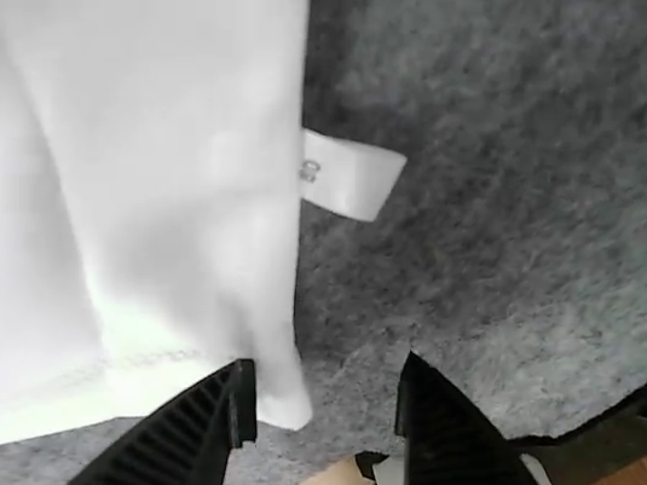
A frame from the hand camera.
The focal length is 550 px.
Prompt: How wide does the hand have to open to take the small white label?
Response: 1.9 cm.

Prompt: i need the depth for the white shirt
Response: 10.4 cm.

Prompt: I'd like the distance from the camera to the small white label.
Response: 10.6 cm.

